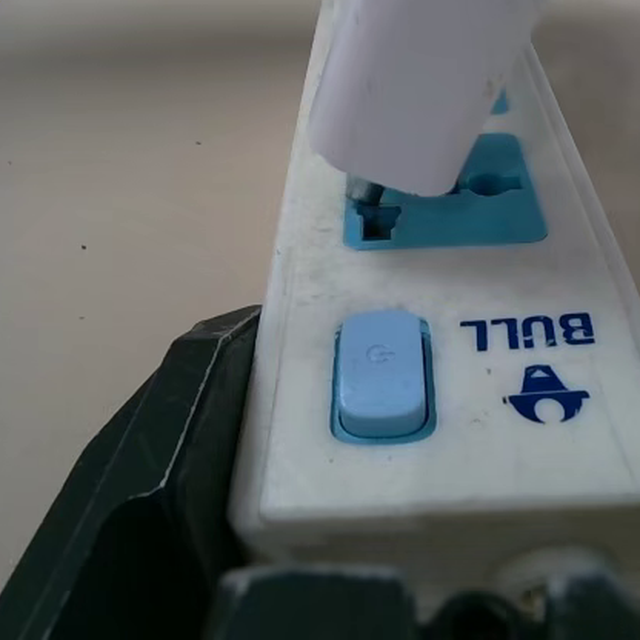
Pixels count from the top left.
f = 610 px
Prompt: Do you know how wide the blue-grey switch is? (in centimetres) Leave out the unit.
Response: 1.1

